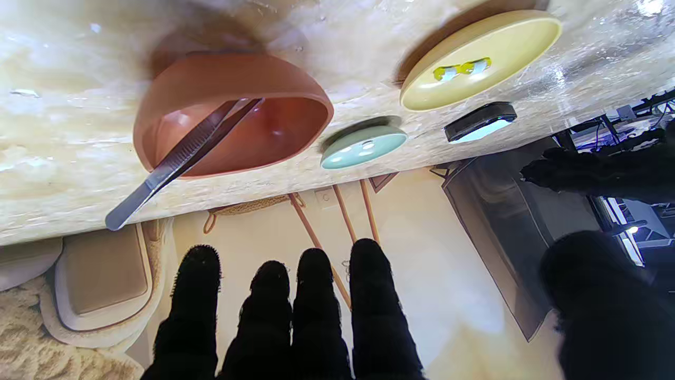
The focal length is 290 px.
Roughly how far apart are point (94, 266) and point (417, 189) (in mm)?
633

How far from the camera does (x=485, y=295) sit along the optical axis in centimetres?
64.3

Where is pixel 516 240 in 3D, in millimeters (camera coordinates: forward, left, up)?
(792, -530, -143)

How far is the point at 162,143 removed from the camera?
0.143 metres

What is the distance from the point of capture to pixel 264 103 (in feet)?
0.566

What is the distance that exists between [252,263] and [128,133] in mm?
337

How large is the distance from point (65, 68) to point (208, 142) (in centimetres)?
6.2

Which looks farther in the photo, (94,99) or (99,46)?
(94,99)

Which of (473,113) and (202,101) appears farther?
(473,113)

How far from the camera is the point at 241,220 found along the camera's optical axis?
1.653ft

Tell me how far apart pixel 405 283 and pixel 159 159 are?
0.547 meters

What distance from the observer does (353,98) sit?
225mm

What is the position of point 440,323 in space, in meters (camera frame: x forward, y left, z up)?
(0.574, -0.232, -0.270)

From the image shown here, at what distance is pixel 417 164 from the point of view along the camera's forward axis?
672 millimetres

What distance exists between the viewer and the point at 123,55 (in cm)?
12.0

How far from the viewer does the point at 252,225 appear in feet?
1.672

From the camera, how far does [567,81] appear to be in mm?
346

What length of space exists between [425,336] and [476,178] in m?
0.483

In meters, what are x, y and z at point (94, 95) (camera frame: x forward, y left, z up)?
(0.138, 0.111, 0.045)

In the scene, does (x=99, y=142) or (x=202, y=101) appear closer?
(x=202, y=101)

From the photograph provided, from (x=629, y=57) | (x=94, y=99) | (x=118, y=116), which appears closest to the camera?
(x=94, y=99)

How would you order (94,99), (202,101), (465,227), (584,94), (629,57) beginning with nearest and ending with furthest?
(202,101) → (94,99) → (629,57) → (584,94) → (465,227)

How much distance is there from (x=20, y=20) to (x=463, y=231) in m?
0.777
